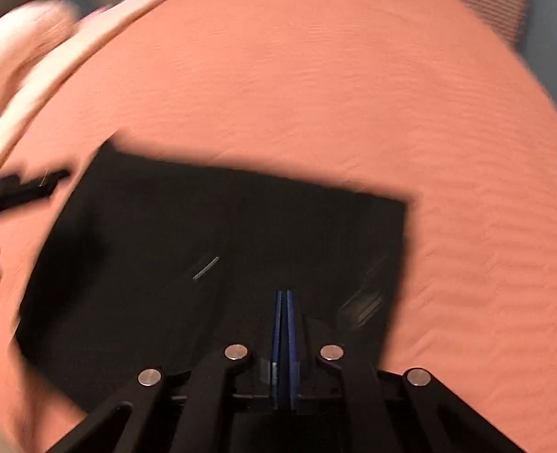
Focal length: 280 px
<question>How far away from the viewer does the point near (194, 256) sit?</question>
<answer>20.3 cm</answer>
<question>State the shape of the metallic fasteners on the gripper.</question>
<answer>They are round.</answer>
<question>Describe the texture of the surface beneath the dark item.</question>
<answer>It has a rippled texture with fine, wavy ridges.</answer>
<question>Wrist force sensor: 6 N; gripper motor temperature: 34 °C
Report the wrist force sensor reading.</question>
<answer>6 N</answer>
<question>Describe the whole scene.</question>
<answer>A dark, folded piece of fabric lies on a pinkish-orange bedspread or similar cover. The gripper's dark jaws reach in from the bottom edge, with round metallic fasteners visible on them. Something pale and soft-looking is in the top left corner, and the view is slightly blurry.</answer>
